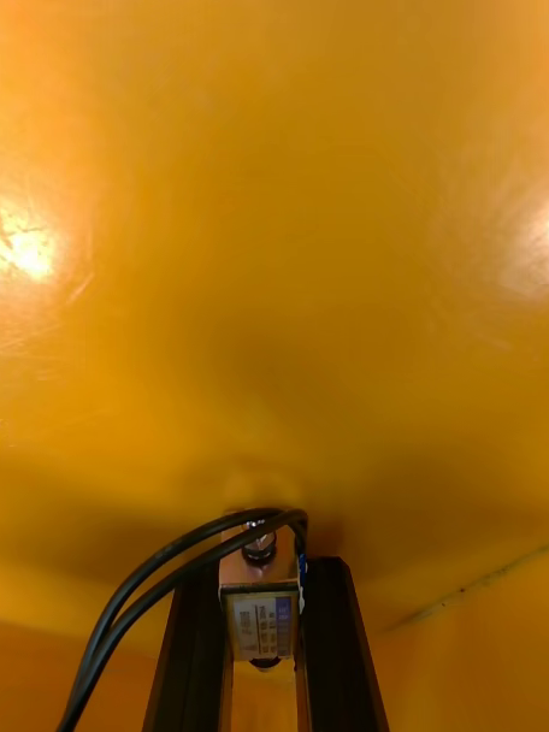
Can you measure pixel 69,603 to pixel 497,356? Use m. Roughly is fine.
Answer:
0.10 m
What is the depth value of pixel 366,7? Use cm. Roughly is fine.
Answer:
4 cm
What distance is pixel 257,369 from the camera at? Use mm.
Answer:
67 mm
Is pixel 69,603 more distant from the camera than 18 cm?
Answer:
no
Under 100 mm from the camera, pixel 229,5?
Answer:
yes
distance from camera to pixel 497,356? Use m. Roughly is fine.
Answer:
0.07 m
